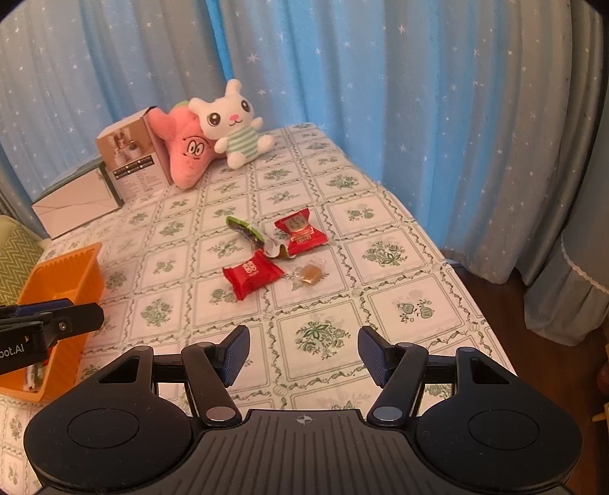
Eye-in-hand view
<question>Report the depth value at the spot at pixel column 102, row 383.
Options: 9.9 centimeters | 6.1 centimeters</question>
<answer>6.1 centimeters</answer>
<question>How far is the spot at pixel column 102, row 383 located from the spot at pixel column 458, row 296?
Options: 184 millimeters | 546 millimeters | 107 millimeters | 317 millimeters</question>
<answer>317 millimeters</answer>
